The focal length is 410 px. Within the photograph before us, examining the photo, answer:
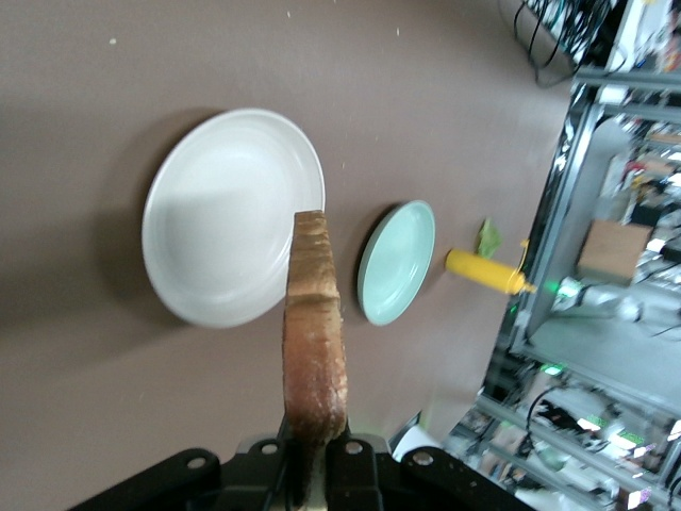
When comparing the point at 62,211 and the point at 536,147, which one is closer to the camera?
the point at 62,211

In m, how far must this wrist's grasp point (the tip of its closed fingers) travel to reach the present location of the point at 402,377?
0.77

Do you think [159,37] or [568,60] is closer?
[159,37]

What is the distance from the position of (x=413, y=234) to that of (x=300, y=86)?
1.153ft

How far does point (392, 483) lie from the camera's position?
0.11 meters

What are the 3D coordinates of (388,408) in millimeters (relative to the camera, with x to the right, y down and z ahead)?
(97, 321, 891)

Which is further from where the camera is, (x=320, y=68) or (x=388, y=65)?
(x=388, y=65)

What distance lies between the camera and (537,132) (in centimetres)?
112.8

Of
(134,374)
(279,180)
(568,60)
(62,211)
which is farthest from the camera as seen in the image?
(568,60)

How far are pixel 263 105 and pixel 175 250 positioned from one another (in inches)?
6.11

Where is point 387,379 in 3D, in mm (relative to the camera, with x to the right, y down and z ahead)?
(89, 242, 833)

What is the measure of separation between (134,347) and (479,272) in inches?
25.61

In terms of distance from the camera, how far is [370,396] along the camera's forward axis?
31.14 inches

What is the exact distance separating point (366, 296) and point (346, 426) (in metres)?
0.50

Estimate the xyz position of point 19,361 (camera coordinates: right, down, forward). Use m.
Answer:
(-0.228, 0.071, 0.287)

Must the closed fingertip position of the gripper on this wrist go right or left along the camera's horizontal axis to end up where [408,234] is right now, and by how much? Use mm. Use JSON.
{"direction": "right", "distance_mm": 116}

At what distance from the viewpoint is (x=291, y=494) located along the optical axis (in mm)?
127

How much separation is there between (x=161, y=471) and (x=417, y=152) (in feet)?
1.96

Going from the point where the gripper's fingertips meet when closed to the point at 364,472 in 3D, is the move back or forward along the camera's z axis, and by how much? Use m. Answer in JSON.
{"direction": "back", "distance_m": 0.060}

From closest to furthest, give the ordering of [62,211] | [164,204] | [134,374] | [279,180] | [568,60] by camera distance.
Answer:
1. [62,211]
2. [164,204]
3. [134,374]
4. [279,180]
5. [568,60]

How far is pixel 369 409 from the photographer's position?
0.81m

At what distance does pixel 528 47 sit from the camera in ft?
2.83

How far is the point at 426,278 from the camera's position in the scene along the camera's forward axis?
0.82m

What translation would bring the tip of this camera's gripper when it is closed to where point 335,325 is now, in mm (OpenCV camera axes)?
(8, -43, -42)

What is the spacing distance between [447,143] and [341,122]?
0.975ft

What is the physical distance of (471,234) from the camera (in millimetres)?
959

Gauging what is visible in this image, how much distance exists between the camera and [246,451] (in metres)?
0.12
